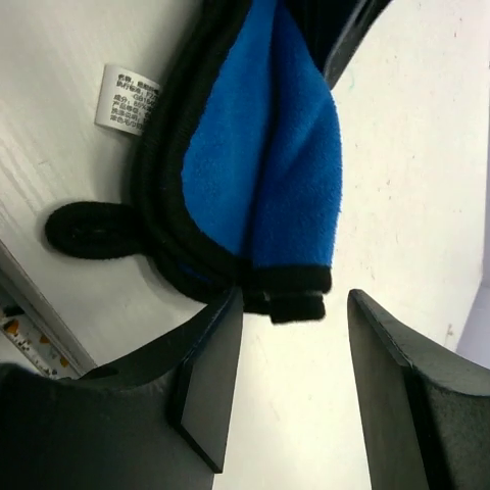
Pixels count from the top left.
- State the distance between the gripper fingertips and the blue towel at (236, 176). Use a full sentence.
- The distance from the fingertips to the blue towel is 5.6 cm.
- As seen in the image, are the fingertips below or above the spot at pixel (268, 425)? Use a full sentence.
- In the image, the fingertips are above the spot at pixel (268, 425).
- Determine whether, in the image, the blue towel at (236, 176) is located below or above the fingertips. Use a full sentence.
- The blue towel at (236, 176) appears above the fingertips in the image.
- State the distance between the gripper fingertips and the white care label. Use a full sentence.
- The distance from the fingertips to the white care label is 9.2 cm.
